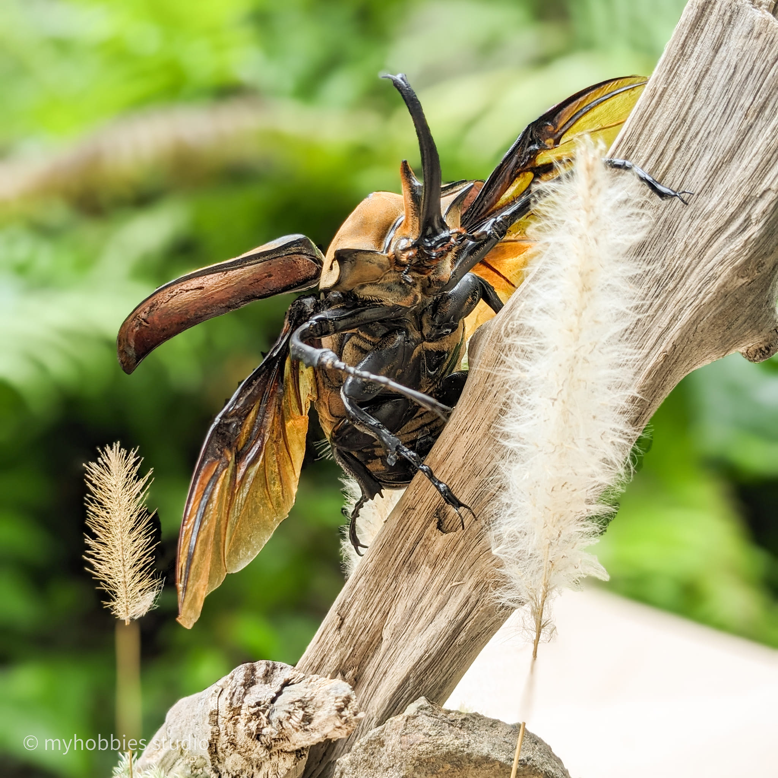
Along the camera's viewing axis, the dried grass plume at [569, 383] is 24cm out.
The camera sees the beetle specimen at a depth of 28cm.
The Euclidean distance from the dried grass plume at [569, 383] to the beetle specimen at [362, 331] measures 6cm.
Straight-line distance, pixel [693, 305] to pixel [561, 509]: 5cm.
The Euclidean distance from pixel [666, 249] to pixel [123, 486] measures 14cm.
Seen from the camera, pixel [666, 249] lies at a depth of 25cm.
